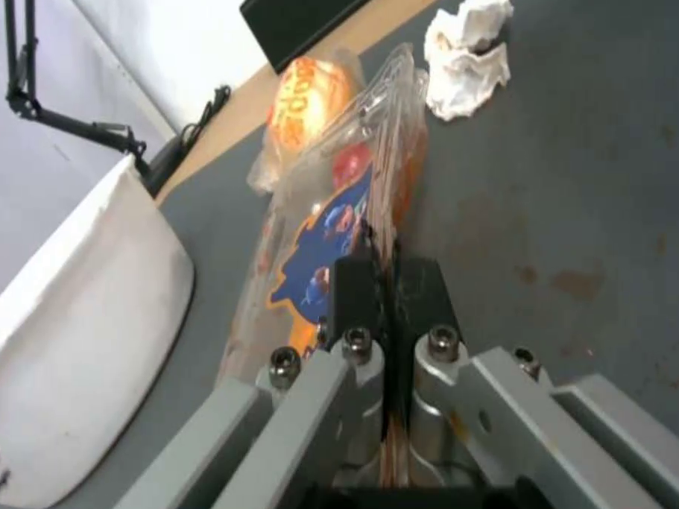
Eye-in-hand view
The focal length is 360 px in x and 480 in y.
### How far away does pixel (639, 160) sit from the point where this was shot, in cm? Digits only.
13.1

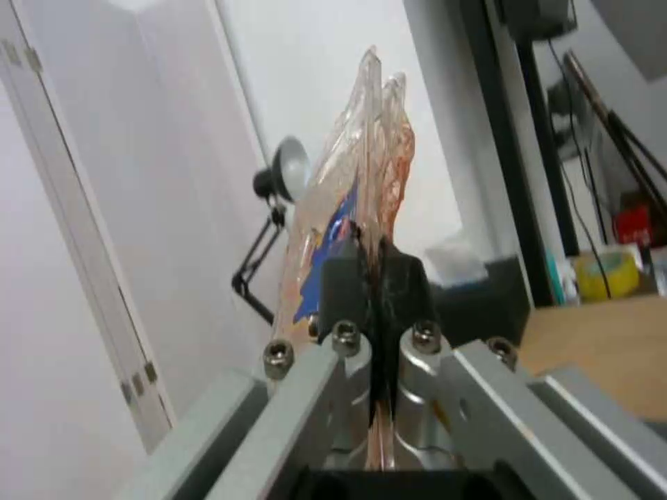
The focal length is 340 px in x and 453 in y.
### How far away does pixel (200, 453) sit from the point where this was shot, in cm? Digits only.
6.4

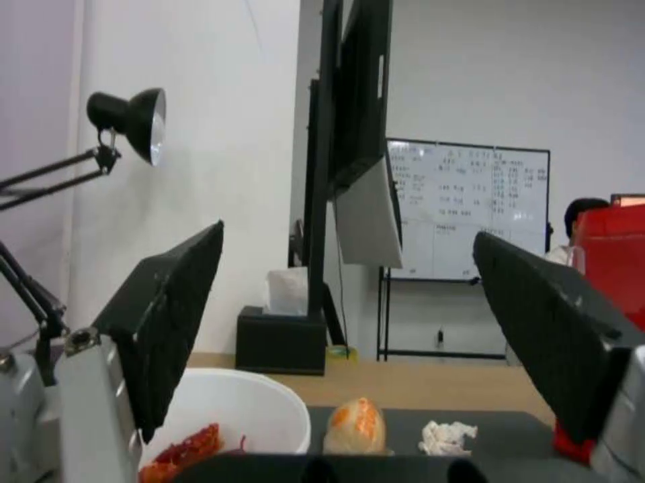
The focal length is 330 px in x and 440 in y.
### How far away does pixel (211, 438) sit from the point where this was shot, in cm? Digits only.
37.6

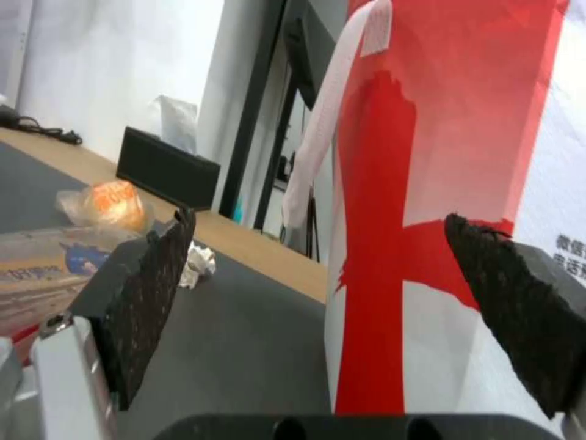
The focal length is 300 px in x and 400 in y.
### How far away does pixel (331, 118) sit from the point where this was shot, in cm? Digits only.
19.9

